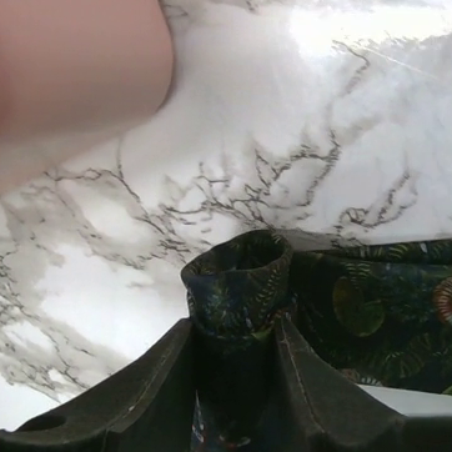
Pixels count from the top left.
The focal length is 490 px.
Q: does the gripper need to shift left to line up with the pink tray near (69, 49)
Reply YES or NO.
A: YES
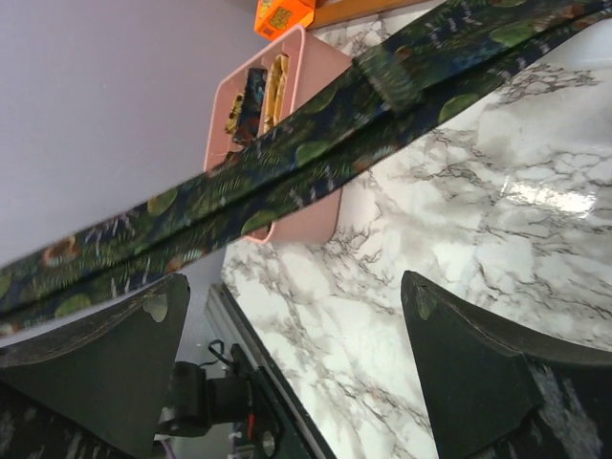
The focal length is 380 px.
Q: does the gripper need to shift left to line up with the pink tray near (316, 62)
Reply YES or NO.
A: NO
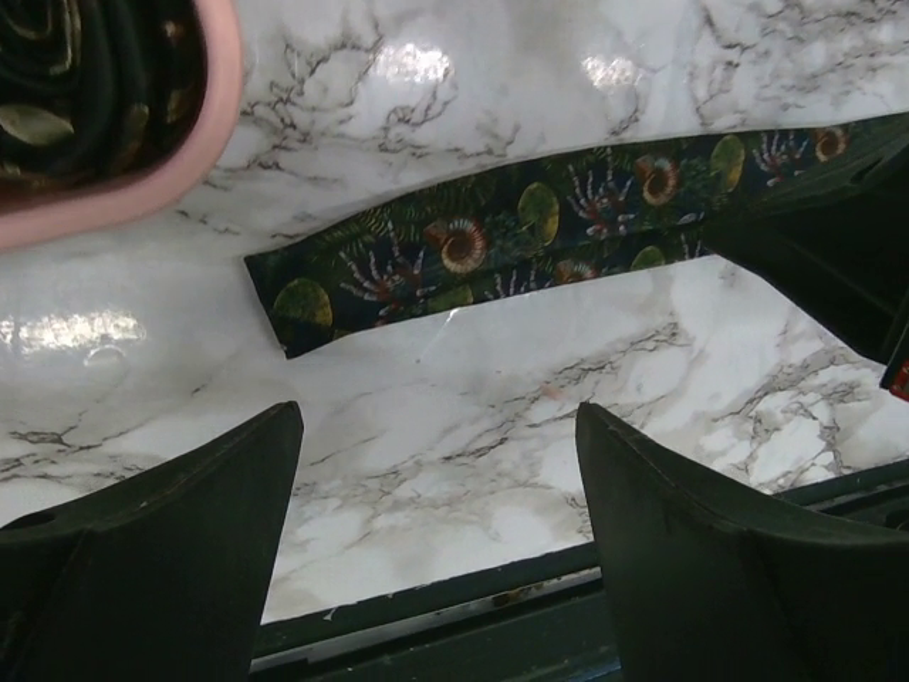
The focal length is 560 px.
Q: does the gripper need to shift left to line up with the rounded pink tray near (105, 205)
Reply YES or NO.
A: YES
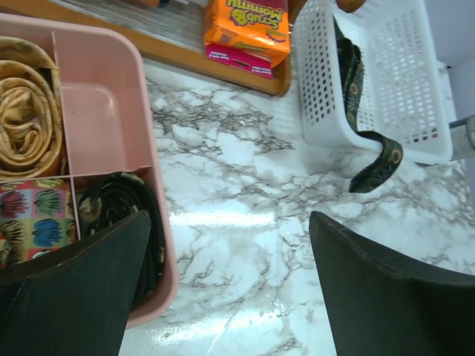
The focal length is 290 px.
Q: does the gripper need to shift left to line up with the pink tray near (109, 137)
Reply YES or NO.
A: YES
